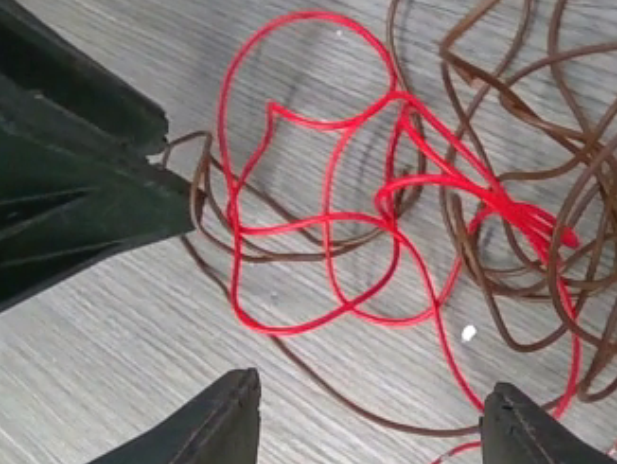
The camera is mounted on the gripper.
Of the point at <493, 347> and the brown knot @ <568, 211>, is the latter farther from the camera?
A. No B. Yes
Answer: A
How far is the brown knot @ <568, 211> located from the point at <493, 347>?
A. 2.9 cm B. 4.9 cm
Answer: B
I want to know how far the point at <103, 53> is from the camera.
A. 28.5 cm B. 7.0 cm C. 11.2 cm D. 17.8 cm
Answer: A
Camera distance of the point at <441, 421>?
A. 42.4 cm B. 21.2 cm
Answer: B
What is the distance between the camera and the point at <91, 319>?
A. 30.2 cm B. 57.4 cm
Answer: A
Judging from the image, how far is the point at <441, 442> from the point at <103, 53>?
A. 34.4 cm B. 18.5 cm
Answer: B
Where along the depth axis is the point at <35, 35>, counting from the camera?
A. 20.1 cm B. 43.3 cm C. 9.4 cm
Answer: A
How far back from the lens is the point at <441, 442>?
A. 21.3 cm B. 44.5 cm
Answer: A
